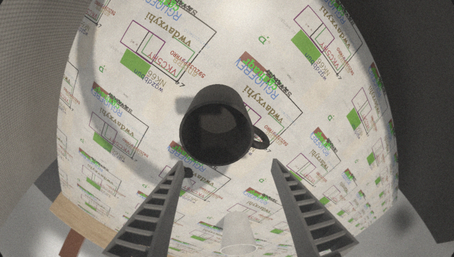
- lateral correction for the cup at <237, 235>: Right.
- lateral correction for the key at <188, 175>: Left.
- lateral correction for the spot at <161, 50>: Left.
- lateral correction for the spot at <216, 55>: Left.
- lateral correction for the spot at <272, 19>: Right.
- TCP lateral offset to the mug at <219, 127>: 0.4 inches to the left.
